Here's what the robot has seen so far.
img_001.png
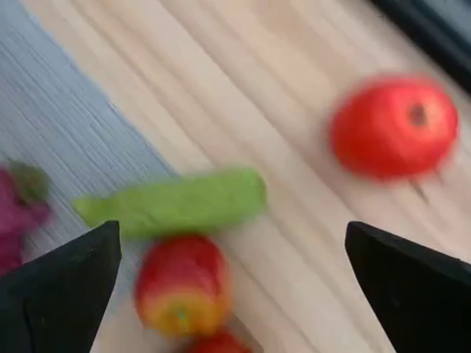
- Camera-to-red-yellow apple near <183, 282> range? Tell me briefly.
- Roughly 17.6 cm from the viewpoint.
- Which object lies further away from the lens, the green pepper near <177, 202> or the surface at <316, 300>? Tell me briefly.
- The farther one is the surface at <316, 300>.
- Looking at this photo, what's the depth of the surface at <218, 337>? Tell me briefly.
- Its depth is about 21.2 cm.
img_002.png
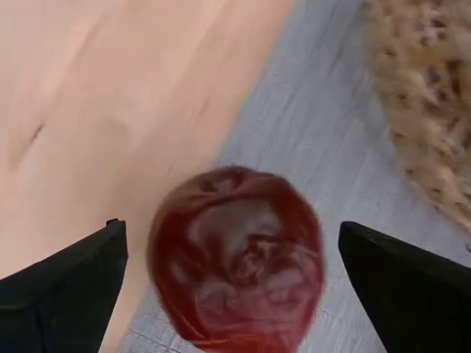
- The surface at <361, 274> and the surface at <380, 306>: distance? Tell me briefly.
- That's roughly 1.1 cm.
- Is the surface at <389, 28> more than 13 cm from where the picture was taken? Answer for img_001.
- Yes.
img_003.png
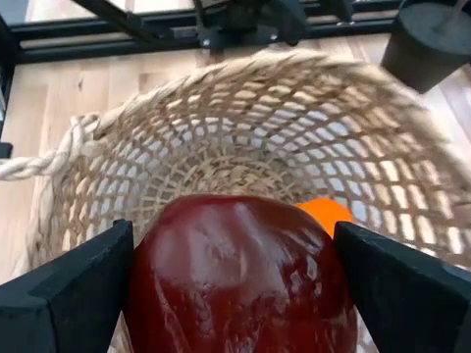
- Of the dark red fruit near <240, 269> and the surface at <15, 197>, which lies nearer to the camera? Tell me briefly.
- The dark red fruit near <240, 269>, it seems.
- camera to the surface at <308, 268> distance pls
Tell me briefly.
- Somewhere near 9.1 cm.
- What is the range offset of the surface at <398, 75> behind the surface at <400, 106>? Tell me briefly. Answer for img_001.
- My estimate is 7.4 cm.
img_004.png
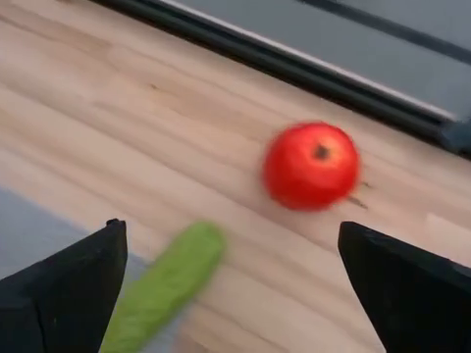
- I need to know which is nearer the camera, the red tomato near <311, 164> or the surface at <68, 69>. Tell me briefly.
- The red tomato near <311, 164>, I think.
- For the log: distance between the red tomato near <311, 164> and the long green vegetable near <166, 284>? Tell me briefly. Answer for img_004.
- The distance is about 13.5 cm.
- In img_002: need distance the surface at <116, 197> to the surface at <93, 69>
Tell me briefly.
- I'd say 7.0 cm.
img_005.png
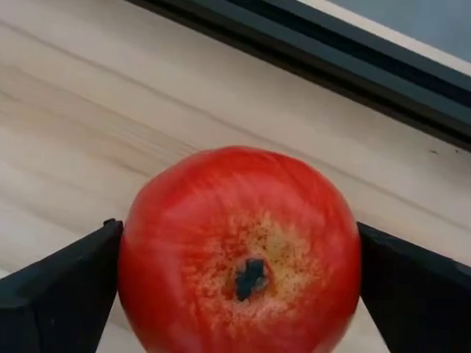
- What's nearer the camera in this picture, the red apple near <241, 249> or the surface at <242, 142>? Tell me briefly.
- The red apple near <241, 249> is closest.
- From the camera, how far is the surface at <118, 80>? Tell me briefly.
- That's 14.5 cm.
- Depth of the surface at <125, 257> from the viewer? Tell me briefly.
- 8.3 cm from the camera.
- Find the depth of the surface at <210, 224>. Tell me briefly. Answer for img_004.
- Its depth is about 25.3 cm.
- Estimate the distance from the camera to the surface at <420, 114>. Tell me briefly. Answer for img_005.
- Roughly 15.2 cm from the viewpoint.
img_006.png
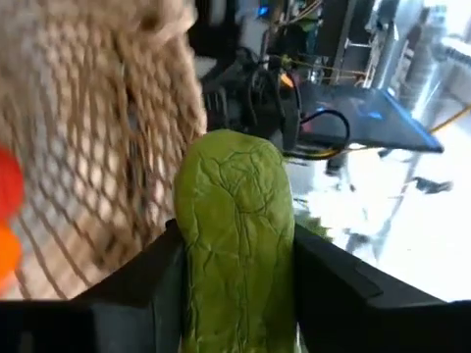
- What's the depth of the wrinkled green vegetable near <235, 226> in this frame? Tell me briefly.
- Roughly 8.9 cm.
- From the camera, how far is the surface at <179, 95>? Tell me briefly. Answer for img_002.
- That's 17.8 cm.
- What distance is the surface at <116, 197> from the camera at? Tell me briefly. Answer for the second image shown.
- Its depth is about 16.6 cm.
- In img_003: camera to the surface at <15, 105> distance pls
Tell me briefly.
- The camera is 44.2 cm from the surface at <15, 105>.
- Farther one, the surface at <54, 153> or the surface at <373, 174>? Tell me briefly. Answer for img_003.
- The surface at <373, 174>, it's more distant.
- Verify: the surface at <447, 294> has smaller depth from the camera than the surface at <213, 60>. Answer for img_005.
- Yes.
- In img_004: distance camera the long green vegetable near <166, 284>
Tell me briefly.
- Somewhere near 22.1 cm.
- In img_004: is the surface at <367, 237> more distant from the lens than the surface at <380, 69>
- No.
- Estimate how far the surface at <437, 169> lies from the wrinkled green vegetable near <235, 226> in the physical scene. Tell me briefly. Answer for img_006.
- Close to 461.8 cm.
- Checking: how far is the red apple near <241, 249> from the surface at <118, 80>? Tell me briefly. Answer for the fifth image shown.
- That's roughly 10.9 cm.
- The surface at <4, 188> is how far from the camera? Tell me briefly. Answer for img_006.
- The depth is 22.9 cm.
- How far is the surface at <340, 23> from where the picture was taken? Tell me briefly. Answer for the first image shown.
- About 27.1 cm from the camera.
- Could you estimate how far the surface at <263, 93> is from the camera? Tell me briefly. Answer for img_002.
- It's 19.5 cm away.
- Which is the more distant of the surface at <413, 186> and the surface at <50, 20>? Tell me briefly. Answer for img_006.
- The surface at <413, 186> lies farther out.
